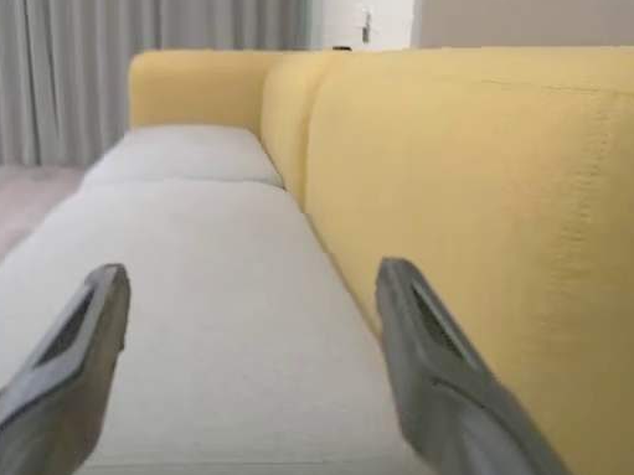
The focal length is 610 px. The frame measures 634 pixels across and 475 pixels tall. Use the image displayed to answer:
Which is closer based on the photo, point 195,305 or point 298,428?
point 298,428

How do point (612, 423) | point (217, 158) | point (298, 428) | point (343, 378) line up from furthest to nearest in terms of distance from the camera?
point (217, 158), point (343, 378), point (298, 428), point (612, 423)

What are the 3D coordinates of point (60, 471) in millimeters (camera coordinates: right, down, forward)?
(-33, 30, 75)

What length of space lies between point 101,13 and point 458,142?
3.133m

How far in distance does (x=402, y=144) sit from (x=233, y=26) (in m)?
2.869

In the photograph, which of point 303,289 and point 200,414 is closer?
point 200,414

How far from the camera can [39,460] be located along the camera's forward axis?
0.070 m

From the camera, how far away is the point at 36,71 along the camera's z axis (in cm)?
324.1

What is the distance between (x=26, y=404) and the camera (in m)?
0.076

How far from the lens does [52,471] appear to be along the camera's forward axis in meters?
0.073

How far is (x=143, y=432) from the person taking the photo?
519 mm

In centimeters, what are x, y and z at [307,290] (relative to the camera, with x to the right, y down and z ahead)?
(-1.5, 7.3, 83.6)

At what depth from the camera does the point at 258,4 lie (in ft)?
11.035

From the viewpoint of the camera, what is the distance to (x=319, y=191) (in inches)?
52.29

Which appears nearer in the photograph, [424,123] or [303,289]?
[424,123]

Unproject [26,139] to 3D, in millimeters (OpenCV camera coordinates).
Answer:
(-1654, -560, 3329)

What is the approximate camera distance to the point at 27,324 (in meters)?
0.662

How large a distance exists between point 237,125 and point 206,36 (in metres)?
1.003

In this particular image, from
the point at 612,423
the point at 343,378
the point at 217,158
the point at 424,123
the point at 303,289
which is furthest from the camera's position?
the point at 217,158

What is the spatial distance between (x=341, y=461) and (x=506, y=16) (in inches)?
37.16

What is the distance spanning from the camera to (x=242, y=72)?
101.65 inches

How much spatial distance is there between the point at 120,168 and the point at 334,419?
1281mm

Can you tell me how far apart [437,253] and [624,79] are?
9.02 inches
